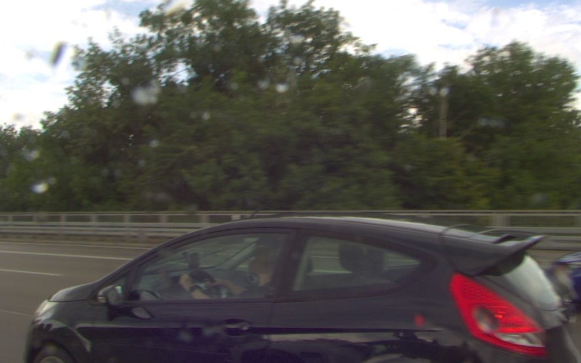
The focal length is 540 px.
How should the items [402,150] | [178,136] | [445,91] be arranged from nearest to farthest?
[178,136], [402,150], [445,91]

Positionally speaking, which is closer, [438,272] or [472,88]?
[438,272]

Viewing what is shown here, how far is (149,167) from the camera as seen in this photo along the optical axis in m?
30.3

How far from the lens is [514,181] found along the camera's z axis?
32546mm

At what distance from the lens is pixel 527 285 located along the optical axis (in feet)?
11.1

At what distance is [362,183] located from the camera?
26.2 meters

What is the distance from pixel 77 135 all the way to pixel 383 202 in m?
23.6

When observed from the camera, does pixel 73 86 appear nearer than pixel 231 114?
No

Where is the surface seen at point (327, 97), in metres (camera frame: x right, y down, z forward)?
(1.89, -4.10, 27.94)

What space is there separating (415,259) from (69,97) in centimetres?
3662

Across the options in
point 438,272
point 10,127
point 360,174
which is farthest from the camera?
point 10,127

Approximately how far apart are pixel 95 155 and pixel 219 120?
1973cm

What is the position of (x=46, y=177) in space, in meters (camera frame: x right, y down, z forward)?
(-14.97, -0.22, 33.03)

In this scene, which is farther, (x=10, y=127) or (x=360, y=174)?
(x=10, y=127)

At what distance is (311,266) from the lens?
9.36ft

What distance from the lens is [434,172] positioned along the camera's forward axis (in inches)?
1119

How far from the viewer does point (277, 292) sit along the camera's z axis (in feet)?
9.39

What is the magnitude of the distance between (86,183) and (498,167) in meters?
24.5

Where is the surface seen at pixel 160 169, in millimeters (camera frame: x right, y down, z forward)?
(-6979, -625, 29043)

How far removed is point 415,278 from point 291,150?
2308 cm

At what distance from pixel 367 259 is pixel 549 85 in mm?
38718

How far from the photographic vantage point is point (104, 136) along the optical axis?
34.6 metres

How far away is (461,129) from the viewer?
114 feet
